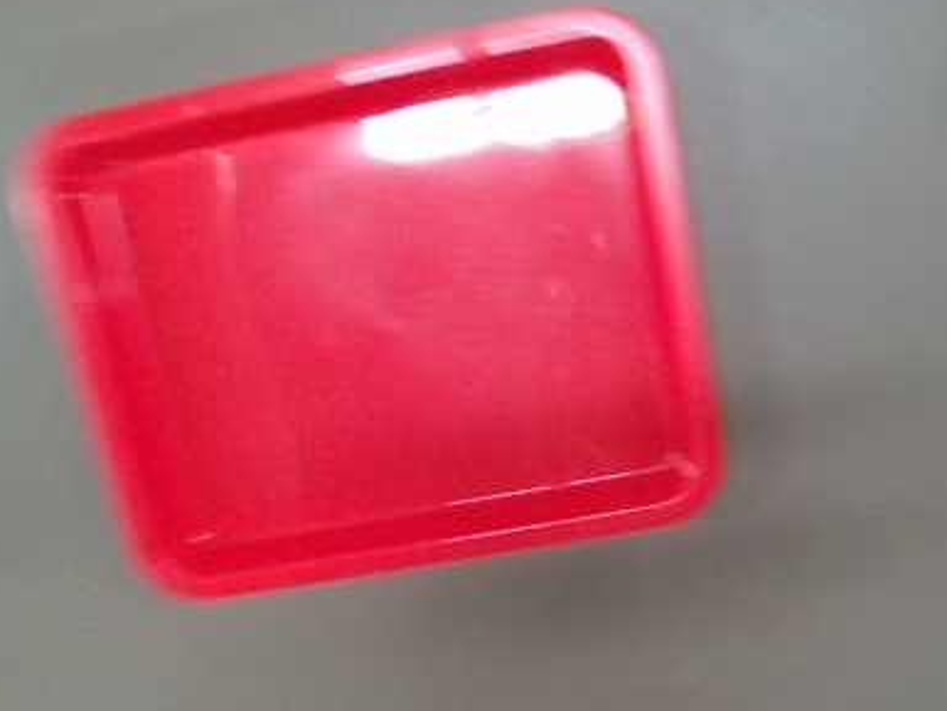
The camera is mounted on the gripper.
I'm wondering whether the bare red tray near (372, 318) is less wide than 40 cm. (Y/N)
Y
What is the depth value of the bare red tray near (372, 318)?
The bare red tray near (372, 318) sits about 20.5 in away.
